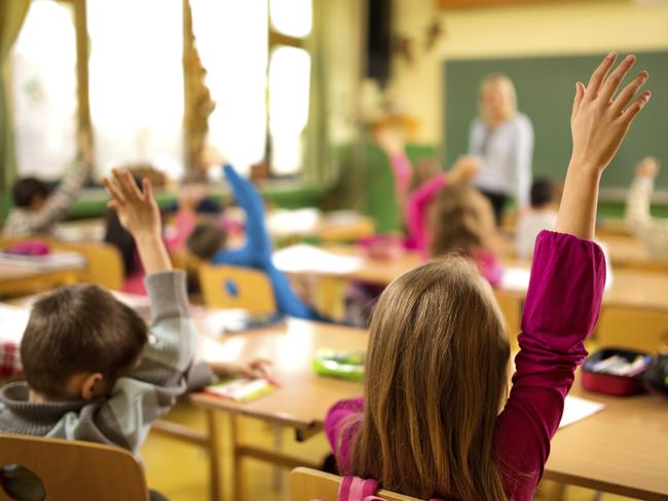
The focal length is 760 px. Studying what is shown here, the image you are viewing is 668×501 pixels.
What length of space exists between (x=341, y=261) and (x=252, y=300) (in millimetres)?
963

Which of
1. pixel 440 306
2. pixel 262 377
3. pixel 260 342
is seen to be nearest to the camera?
pixel 440 306

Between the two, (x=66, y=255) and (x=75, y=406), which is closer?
(x=75, y=406)

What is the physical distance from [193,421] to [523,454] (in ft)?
7.84

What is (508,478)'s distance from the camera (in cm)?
110

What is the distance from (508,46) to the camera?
22.3 feet

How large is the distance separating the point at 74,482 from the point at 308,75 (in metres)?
6.12

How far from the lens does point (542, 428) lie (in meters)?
1.10

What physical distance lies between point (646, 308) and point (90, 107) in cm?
377

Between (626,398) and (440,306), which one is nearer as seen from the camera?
(440,306)

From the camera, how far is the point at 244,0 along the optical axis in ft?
20.6

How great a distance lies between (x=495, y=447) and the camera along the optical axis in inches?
43.2

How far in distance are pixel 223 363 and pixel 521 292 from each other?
55.8 inches

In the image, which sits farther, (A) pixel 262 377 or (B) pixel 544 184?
(B) pixel 544 184

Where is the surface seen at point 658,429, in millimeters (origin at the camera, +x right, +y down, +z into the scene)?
(616, 341, 1441)

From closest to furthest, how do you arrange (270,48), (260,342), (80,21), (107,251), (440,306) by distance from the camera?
(440,306)
(260,342)
(107,251)
(80,21)
(270,48)

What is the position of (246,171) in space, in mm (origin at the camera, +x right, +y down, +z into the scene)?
(-746, -668, 6445)

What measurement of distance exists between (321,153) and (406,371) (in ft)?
19.9

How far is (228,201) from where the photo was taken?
19.5 feet

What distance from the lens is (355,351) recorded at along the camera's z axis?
76.9 inches

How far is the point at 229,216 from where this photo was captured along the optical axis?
17.8 ft

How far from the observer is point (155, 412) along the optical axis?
1479mm

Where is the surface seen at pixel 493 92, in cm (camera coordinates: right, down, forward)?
(108, -107, 513)
